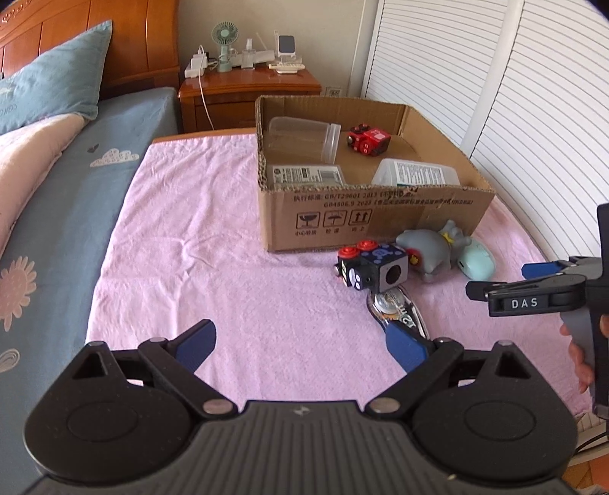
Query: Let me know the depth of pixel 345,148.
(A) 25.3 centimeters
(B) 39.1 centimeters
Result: (B)
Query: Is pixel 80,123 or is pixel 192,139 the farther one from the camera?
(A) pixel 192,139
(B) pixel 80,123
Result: (B)
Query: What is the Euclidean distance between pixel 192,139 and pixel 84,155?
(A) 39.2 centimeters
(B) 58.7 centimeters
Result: (A)
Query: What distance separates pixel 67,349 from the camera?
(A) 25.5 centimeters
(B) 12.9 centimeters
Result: (A)
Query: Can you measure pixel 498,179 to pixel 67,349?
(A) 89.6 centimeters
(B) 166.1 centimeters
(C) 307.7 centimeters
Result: (A)
